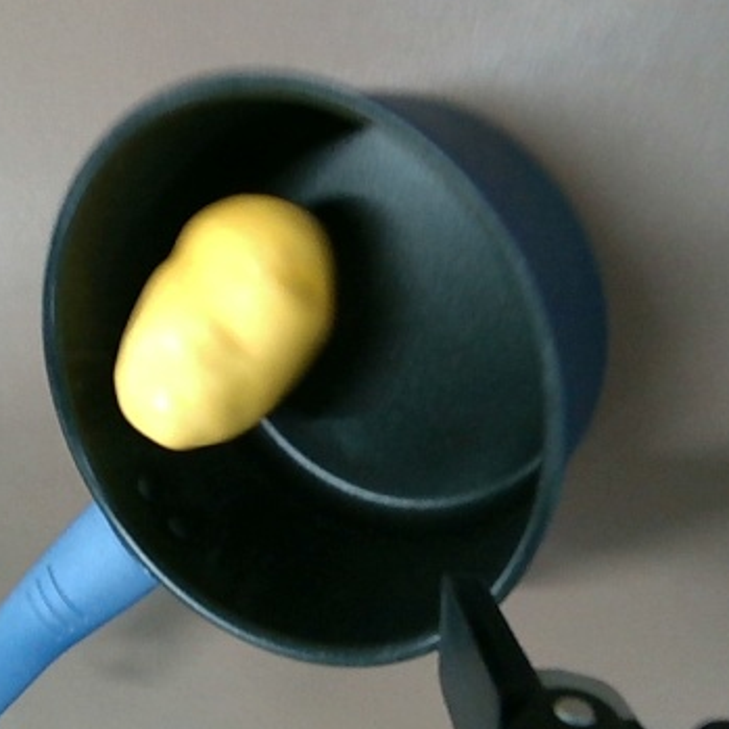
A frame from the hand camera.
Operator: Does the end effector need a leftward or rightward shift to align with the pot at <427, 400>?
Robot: Right.
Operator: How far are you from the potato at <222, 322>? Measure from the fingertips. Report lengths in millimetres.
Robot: 107 millimetres.
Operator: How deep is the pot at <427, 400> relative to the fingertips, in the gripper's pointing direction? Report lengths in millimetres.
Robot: 121 millimetres.
